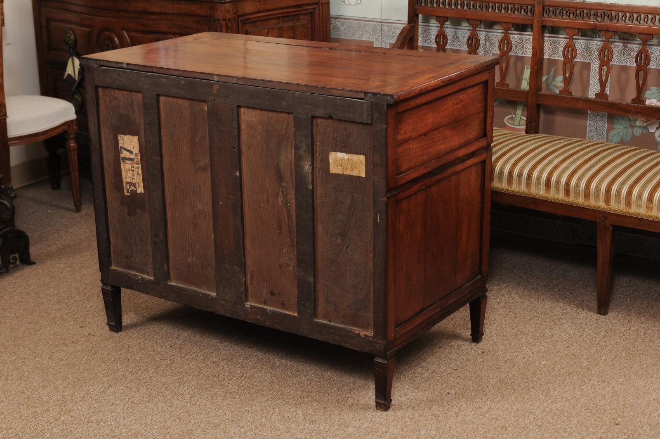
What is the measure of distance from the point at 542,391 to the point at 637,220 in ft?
2.26

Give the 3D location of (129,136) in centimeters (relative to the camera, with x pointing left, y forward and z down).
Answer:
(61, 253, -25)

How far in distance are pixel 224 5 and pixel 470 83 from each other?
1446 mm

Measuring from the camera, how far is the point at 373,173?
209cm

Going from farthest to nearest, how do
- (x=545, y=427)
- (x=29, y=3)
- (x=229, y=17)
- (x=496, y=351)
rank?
(x=29, y=3)
(x=229, y=17)
(x=496, y=351)
(x=545, y=427)

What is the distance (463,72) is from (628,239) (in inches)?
54.8

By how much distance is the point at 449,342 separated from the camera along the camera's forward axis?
8.85 ft

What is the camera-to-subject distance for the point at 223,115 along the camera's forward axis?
2.32 m

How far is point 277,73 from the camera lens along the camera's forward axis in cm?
229

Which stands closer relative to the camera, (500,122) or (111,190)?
(111,190)

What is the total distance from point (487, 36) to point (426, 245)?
151cm

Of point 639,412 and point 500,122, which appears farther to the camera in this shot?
point 500,122

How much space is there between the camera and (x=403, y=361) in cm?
258

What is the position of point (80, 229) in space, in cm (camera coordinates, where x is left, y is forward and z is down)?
(111, 371, 5)

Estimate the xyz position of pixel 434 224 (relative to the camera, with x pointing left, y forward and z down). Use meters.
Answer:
(-0.29, 2.33, 0.01)

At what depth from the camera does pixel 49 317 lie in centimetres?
290

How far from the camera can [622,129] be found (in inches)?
130

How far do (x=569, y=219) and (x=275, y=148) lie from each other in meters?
1.65

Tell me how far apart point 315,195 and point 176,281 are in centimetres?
62

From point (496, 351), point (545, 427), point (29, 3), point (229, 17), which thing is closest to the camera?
point (545, 427)

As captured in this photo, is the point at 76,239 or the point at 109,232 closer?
the point at 109,232

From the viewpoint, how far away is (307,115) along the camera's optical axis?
2170 mm

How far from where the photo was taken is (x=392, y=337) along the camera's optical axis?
7.34ft
